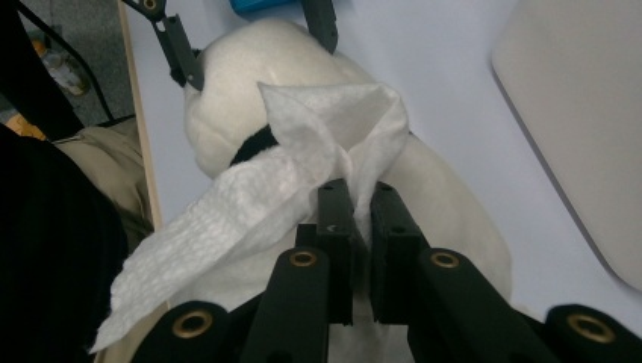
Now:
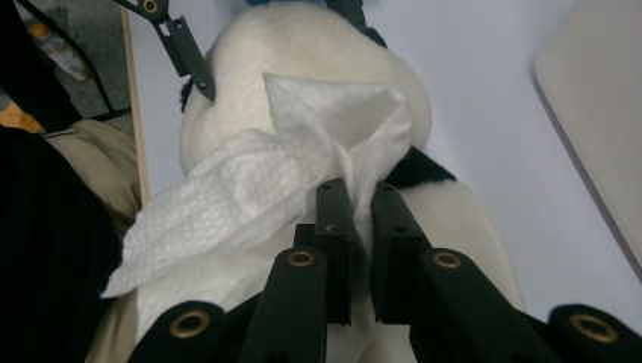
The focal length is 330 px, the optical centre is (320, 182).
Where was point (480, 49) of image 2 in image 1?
[445, 46]
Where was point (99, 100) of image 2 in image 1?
[95, 112]
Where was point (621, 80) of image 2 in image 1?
[556, 67]
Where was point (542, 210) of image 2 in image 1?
[502, 184]
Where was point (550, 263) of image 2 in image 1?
[509, 229]
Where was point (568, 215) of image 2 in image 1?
[524, 187]
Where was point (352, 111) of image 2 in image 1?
moved
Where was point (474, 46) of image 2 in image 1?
[440, 44]
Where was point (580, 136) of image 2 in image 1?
[531, 118]
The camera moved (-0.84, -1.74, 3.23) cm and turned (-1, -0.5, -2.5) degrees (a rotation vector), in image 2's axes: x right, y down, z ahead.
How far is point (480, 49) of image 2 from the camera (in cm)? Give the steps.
Same point in image 1: (445, 46)
Lens distortion: small
Corrected for the turn = (445, 46) rotated by (1, 0.5, 2.5) degrees = (455, 44)
Disparity in x = 455 - 480 = -25 px
Pixels from centre = 455 - 320 = 135 px
Depth = (focal length · move right - pixels from centre · move ahead) / disparity = (330 · (-0.84) - 135 · 3.23) / (-25) = (-277.2 - 436.05) / (-25) = -713.25 / (-25) = 28.5 cm
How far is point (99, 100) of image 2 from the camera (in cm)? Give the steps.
Same point in image 1: (95, 112)
Lens distortion: small
Corrected for the turn = (95, 112) rotated by (1, 0.5, 2.5) degrees = (102, 97)
Disparity in x = 102 - 99 = 3 px, too small to triangulate
Depth by eye ≈ 109.1 cm
